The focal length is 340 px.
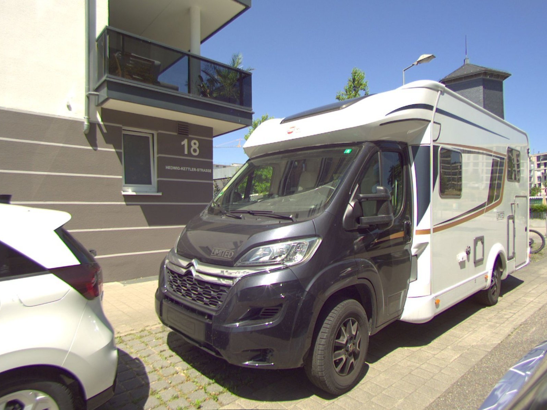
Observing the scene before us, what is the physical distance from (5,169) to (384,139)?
5.84m

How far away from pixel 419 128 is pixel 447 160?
921mm

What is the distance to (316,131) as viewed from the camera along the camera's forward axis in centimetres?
351

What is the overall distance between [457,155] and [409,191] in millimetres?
1211

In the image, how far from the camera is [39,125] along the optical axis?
18.5ft

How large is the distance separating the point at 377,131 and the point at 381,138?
0.16 meters

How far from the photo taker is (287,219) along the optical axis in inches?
111

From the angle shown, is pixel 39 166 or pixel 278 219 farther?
pixel 39 166

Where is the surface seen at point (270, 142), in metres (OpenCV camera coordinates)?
(-0.03, -0.70, 3.98)

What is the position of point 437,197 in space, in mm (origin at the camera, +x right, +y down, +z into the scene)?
(1723, -74, 3726)

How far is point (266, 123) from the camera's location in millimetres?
4725

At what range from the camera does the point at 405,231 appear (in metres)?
3.48

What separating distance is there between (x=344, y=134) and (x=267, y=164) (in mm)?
1496

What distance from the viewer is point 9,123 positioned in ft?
17.6

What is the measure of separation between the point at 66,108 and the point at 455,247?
6573 mm

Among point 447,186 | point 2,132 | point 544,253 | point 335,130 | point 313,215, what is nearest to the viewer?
point 313,215

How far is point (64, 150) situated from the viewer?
232 inches

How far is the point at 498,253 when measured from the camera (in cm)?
527

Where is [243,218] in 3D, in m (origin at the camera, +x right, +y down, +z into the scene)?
(-0.29, 0.13, 3.26)

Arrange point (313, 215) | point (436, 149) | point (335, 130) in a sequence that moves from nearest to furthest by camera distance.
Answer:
point (313, 215) < point (335, 130) < point (436, 149)

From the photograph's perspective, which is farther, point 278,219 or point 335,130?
point 335,130

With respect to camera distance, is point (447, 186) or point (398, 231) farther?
point (447, 186)

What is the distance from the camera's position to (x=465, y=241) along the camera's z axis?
436 centimetres
